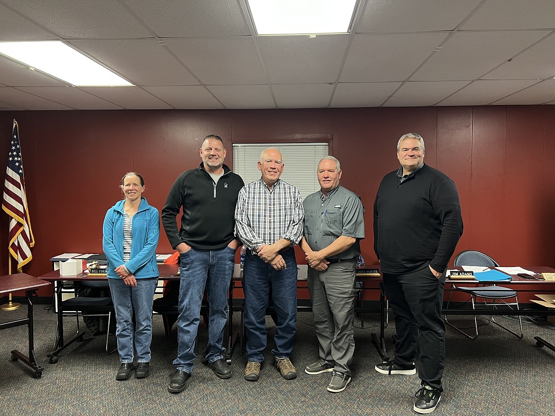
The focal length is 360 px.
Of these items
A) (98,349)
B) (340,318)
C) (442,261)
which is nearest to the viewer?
(442,261)

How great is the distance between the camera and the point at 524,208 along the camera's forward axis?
16.7 feet

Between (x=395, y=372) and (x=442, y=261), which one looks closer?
(x=442, y=261)

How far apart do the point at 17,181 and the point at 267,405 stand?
15.2ft

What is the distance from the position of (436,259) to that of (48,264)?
5.39 metres

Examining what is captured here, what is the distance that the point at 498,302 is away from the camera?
507 cm

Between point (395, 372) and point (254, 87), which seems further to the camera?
point (254, 87)

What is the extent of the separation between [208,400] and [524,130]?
17.1 feet

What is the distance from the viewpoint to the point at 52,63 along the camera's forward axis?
11.0 ft

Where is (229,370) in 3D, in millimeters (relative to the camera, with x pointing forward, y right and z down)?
(3084, -407, 1387)

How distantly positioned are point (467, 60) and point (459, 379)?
277 cm

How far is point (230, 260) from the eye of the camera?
3057 mm

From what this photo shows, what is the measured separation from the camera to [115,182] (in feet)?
17.5

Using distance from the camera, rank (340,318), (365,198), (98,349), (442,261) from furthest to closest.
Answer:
(365,198), (98,349), (340,318), (442,261)

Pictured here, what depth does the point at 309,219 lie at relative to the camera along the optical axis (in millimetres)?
3096

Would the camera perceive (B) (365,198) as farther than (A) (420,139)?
Yes

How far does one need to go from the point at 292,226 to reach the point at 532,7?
2.18 meters

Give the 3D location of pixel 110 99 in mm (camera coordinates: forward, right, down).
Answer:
(4617, -2129, -1387)

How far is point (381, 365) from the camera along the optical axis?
10.4 feet

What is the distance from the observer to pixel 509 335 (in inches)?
159

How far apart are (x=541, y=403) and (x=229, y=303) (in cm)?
267

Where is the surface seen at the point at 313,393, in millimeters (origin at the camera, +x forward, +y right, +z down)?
(2818, 283, 1449)

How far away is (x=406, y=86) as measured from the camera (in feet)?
13.3
